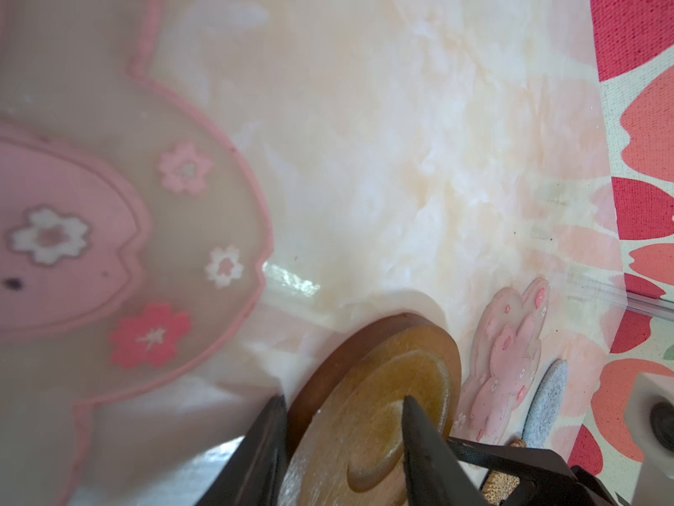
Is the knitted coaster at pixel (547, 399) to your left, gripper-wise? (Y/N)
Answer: N.
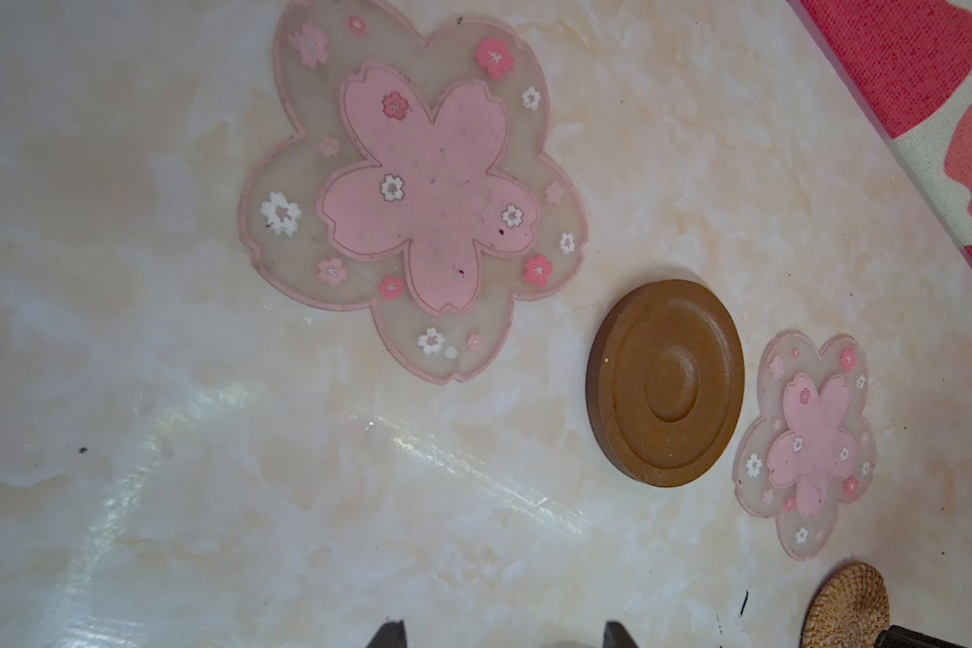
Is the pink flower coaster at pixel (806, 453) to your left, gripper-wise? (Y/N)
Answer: N.
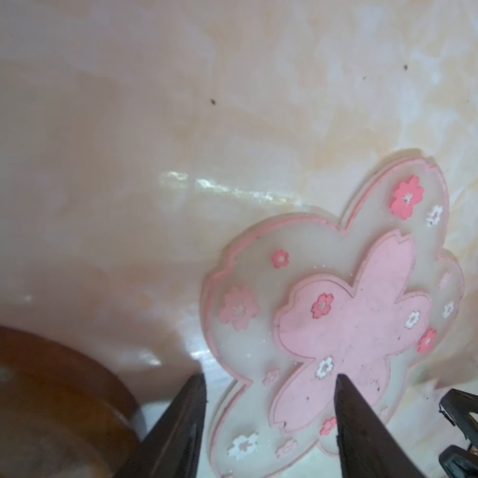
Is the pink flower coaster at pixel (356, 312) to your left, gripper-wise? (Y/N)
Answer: N.
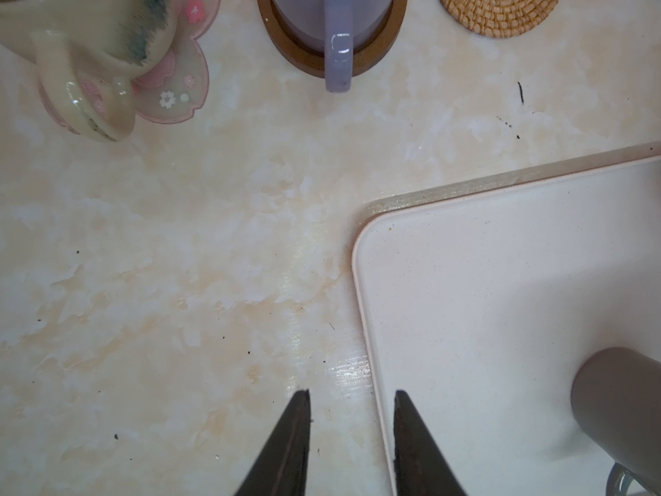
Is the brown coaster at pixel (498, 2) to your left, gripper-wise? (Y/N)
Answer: N.
